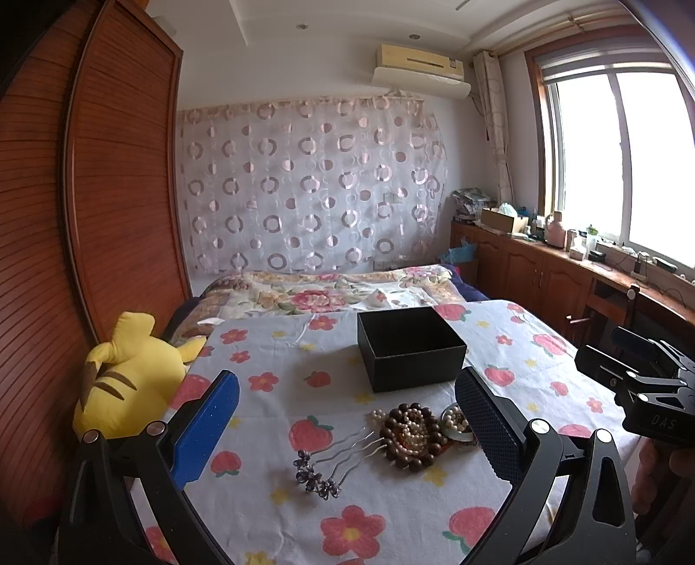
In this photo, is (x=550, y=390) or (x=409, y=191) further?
(x=409, y=191)

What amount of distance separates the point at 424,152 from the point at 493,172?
0.668 m

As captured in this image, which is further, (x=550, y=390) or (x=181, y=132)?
(x=181, y=132)

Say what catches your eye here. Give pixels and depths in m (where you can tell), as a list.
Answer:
- brown wooden bead bracelet (411, 437)
- yellow plush toy (126, 376): 0.440 m

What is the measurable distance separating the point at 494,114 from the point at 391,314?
7.521 feet

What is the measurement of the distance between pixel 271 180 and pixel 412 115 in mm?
1329

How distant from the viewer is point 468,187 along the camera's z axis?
2194 millimetres

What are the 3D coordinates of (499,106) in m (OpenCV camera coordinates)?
(1.303, -1.619, 1.574)

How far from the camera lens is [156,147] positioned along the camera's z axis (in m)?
0.817

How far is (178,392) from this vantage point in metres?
0.309

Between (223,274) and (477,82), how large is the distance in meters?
2.939

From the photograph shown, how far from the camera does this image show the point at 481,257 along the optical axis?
1921mm

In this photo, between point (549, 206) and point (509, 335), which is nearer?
point (509, 335)

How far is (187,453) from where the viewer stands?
0.198ft

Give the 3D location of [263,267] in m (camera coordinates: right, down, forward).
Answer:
(-0.711, -0.243, 2.192)

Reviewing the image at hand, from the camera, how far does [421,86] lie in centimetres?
169.9

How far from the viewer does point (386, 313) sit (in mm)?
422

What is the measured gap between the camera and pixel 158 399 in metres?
0.477
